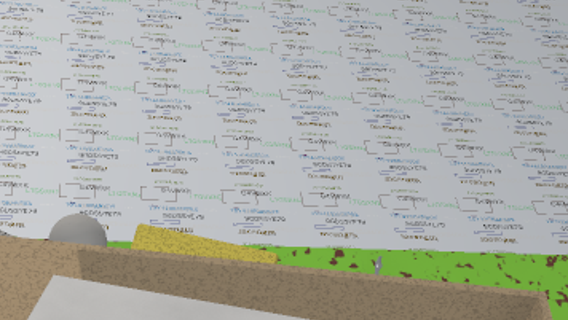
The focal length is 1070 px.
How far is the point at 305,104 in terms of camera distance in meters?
2.257

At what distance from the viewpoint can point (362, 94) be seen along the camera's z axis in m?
2.314

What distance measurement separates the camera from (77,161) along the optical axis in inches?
79.06

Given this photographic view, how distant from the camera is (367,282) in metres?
0.651

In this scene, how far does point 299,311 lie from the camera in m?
0.668
